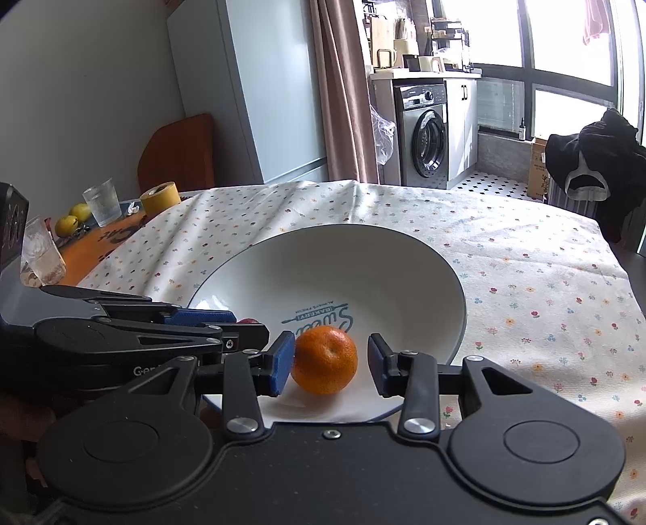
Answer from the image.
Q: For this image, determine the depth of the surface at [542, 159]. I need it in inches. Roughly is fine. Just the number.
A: 68
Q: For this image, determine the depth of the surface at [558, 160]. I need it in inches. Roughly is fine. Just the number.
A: 31
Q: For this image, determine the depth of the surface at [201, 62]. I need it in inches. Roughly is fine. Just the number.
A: 35
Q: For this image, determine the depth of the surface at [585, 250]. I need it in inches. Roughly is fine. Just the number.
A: 10
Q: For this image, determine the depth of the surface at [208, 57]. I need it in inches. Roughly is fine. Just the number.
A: 33
